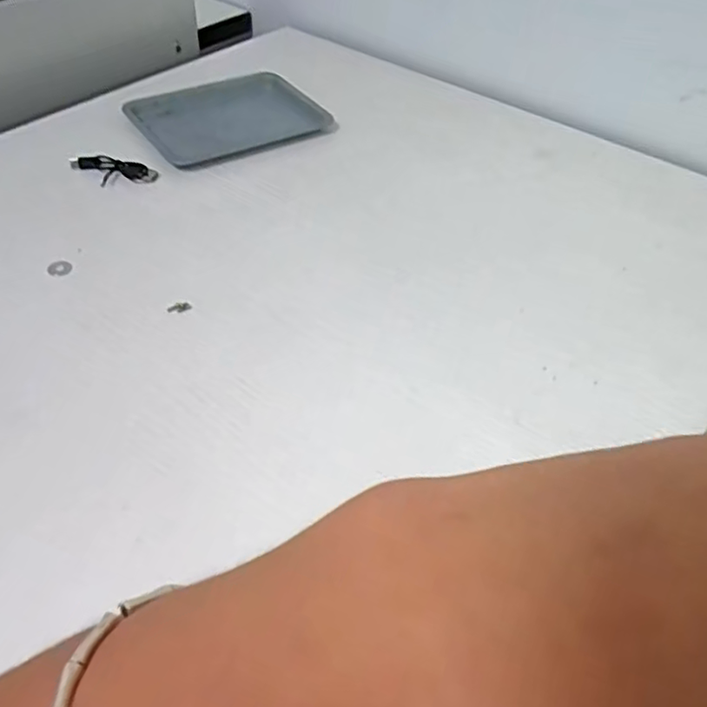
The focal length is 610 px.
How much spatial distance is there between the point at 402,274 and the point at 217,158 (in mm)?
218

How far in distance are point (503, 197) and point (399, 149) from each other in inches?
4.46

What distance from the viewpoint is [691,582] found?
0.091 meters

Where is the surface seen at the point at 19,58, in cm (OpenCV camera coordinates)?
(-32.8, -29.0, 59.7)

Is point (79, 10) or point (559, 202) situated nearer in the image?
point (559, 202)

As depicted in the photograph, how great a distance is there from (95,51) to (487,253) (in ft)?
1.612

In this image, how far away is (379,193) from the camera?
0.520m

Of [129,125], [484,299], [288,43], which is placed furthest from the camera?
[288,43]

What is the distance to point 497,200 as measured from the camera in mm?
527

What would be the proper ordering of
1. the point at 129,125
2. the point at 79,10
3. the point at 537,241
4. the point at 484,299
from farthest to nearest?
the point at 79,10, the point at 129,125, the point at 537,241, the point at 484,299

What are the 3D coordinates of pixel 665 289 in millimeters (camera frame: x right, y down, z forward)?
(227, -46, 443)

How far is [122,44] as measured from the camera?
0.672 m

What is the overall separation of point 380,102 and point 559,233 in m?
0.255

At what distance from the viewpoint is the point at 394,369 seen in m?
0.395

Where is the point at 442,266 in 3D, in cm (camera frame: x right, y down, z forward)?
(6.7, -6.5, 45.6)

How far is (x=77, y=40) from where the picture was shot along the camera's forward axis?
635mm

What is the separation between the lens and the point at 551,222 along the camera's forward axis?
0.506m

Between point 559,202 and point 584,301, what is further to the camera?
point 559,202

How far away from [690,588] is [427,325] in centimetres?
33.2

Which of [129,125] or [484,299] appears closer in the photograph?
[484,299]

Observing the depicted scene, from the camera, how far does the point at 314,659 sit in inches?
3.87

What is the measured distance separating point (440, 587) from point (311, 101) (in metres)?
0.587

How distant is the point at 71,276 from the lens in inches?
16.89
